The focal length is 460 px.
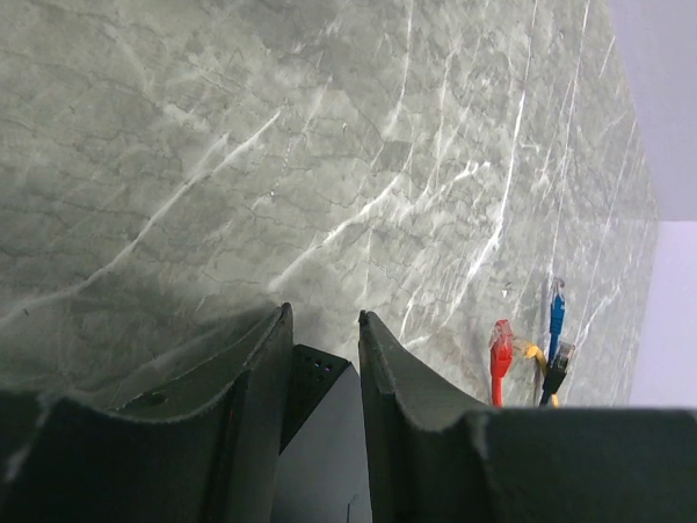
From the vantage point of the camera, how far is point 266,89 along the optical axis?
142mm

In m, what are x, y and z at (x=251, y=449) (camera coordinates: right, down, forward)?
(-0.018, 0.035, 0.083)

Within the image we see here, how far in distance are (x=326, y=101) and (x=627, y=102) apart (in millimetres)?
489

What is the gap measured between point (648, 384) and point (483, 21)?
0.739m

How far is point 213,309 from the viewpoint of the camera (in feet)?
0.446

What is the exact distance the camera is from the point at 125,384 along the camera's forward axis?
0.386 feet

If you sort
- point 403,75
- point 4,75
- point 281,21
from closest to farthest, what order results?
point 4,75 → point 281,21 → point 403,75

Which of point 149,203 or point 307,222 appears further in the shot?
point 307,222

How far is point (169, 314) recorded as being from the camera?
125 millimetres

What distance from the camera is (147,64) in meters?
0.114

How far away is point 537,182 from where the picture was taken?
12.77 inches

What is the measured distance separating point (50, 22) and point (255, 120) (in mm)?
57

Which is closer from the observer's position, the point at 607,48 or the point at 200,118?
the point at 200,118

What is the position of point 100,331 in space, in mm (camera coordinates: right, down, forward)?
(-62, 17, 112)

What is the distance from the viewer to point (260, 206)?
145 mm

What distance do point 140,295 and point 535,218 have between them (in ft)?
0.934

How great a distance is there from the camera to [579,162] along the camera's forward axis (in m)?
0.395

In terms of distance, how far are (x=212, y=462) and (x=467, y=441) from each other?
0.040 meters

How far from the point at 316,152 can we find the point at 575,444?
0.464 feet

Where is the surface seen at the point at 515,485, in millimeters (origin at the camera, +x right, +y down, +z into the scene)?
(11, 15, 30)

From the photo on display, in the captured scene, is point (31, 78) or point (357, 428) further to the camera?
point (357, 428)

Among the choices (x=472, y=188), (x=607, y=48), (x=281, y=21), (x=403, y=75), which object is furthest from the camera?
(x=607, y=48)

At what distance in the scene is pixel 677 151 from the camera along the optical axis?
601 mm
